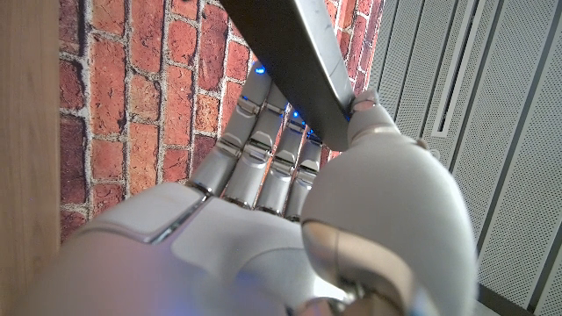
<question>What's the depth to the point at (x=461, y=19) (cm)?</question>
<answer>about 107.1 centimeters</answer>
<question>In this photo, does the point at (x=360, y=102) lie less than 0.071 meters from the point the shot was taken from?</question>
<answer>no</answer>
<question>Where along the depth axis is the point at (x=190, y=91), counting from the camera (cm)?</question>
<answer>about 49.7 centimeters</answer>
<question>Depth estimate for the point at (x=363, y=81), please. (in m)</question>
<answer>about 0.754 meters</answer>
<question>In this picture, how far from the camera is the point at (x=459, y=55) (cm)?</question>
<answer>about 106.7 centimeters</answer>
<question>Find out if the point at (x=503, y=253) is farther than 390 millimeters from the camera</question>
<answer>yes</answer>
